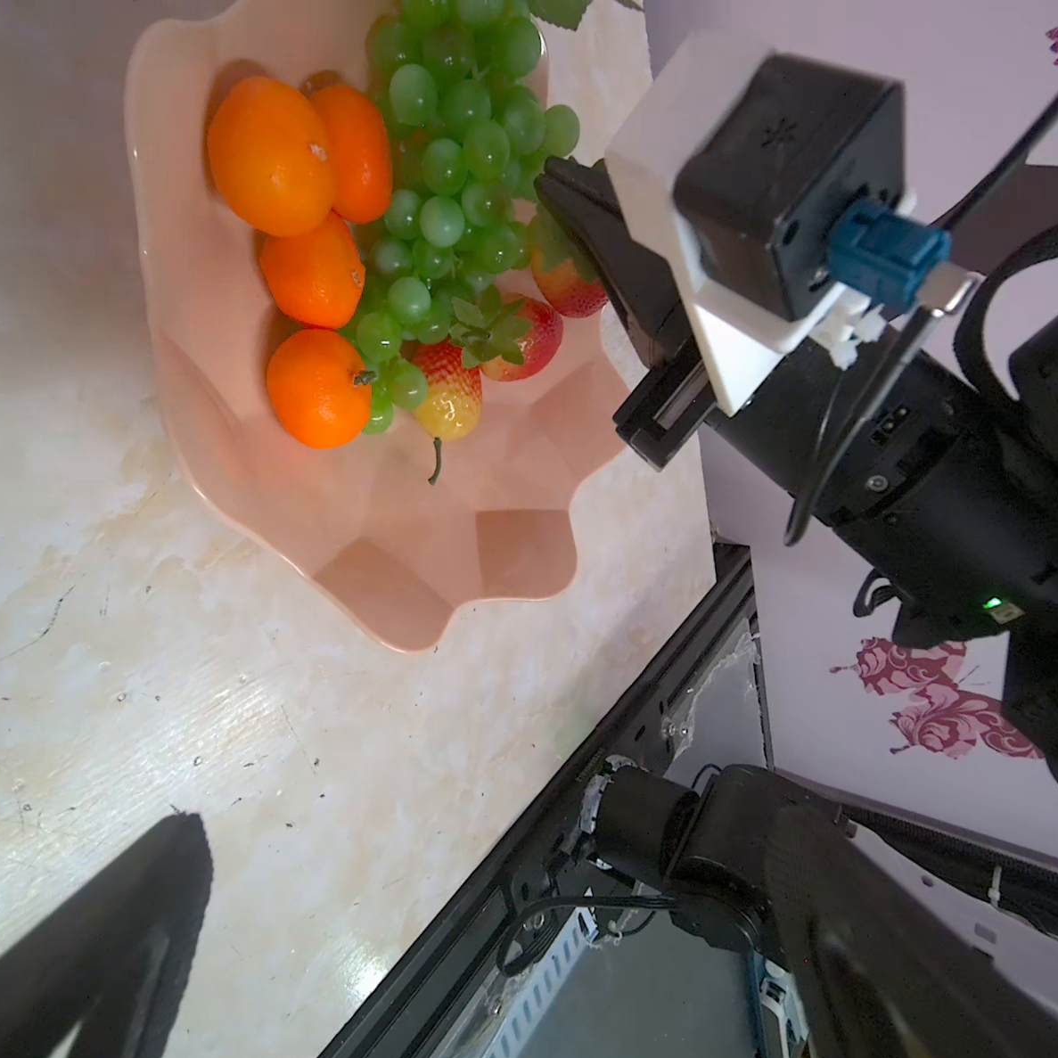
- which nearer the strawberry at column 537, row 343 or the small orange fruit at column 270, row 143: The small orange fruit.
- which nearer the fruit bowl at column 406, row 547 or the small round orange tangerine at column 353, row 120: The small round orange tangerine.
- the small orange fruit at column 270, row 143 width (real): 3.7 centimetres.
